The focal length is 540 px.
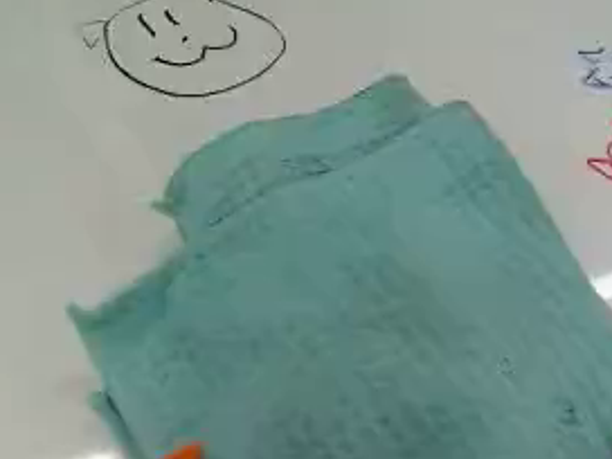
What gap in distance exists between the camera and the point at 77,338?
0.24 meters

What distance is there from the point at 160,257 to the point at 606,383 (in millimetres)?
199

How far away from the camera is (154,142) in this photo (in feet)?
1.03

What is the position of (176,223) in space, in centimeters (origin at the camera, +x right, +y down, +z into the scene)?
(-5.6, -0.1, 25.9)

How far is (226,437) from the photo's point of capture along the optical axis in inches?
7.34

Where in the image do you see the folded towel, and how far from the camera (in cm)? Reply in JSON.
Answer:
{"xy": [390, 390], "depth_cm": 17.8}

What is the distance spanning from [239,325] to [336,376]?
4.5 centimetres

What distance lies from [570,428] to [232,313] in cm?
13.1

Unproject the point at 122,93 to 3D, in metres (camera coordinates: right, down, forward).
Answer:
(-0.099, -0.072, 0.346)

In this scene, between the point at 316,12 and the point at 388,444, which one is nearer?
the point at 388,444

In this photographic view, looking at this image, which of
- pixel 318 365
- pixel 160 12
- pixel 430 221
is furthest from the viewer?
pixel 160 12

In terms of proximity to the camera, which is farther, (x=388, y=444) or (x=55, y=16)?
(x=55, y=16)

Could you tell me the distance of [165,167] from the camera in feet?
0.99

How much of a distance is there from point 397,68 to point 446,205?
0.397 ft

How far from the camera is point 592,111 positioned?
27.3 cm

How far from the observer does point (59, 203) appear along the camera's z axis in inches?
11.67

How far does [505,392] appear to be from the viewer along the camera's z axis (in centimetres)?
17.2

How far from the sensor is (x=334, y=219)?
0.23 meters
